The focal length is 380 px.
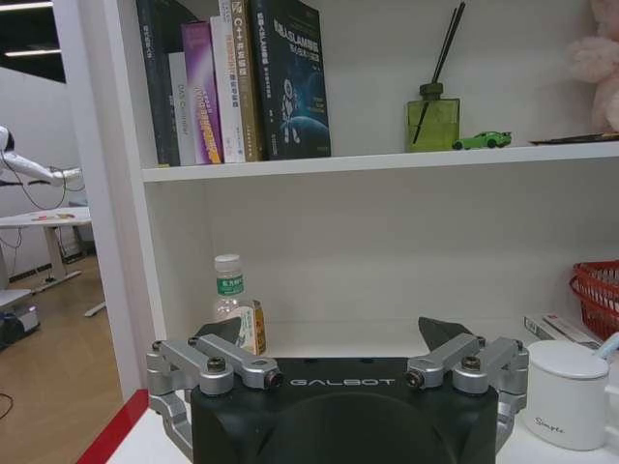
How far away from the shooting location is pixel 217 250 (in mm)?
757

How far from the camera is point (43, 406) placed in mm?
1736

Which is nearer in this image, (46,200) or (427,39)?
(427,39)

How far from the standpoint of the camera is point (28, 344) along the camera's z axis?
236.1cm

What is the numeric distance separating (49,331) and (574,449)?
296.6 centimetres

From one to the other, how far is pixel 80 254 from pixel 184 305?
4.77 meters

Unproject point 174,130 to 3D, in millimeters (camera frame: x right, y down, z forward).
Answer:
(-201, -159, 558)

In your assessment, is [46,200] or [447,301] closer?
[447,301]

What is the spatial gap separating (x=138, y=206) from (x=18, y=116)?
4.19m

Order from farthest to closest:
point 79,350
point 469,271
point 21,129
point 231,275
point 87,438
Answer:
1. point 21,129
2. point 79,350
3. point 87,438
4. point 469,271
5. point 231,275

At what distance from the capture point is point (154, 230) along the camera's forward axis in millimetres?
529

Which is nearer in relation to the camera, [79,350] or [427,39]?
[427,39]

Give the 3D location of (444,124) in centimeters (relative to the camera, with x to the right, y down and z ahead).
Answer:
(22.4, -19.2, 64.0)

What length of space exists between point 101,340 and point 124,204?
196.3 cm

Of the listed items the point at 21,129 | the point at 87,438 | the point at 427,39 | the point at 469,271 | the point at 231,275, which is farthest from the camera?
the point at 21,129

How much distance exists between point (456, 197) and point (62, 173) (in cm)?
267.1

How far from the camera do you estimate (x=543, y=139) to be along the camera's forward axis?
666 mm

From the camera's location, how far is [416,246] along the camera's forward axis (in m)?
0.73

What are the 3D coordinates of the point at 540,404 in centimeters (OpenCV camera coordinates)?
(25.8, 18.8, 42.8)

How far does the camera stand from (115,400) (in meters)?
1.61

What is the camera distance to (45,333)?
8.213 ft

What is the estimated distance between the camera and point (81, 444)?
57.55 inches

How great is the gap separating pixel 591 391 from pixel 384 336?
33.8 cm
